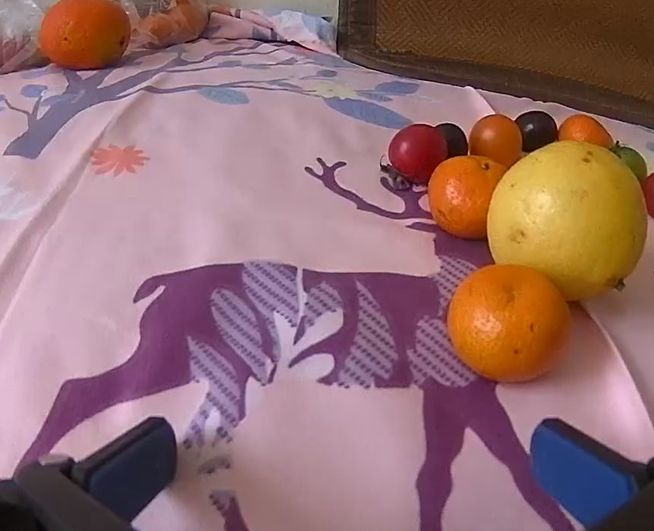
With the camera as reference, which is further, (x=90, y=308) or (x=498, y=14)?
(x=498, y=14)

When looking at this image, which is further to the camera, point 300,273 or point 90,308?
point 300,273

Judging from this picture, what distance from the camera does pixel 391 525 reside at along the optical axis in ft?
0.448

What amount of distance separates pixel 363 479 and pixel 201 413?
0.168ft

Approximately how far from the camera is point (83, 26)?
375 millimetres

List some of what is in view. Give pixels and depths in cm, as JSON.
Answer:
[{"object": "big yellow grapefruit", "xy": [570, 219], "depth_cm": 17.9}, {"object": "loose orange", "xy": [83, 30], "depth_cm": 37.6}]

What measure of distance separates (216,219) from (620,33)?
0.473 metres

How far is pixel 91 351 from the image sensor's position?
17.4 centimetres

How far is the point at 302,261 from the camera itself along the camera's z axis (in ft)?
0.715

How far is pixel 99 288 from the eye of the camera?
0.197m

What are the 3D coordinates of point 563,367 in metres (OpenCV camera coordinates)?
(0.082, 0.035, 0.183)

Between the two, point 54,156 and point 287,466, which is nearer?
point 287,466

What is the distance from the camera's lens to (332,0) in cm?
52.4

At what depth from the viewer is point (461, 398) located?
0.569 ft

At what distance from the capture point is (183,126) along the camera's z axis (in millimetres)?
313

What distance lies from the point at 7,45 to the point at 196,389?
388mm

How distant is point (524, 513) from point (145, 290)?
14.7 centimetres

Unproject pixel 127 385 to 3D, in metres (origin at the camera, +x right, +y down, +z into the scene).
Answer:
(-0.062, 0.036, 0.165)
